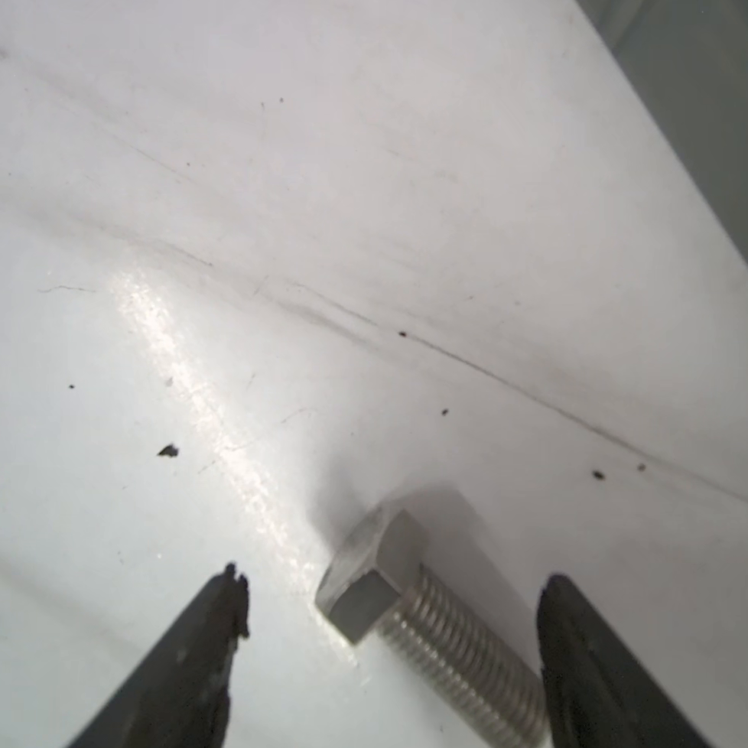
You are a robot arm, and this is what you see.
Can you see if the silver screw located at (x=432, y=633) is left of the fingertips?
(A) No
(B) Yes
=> A
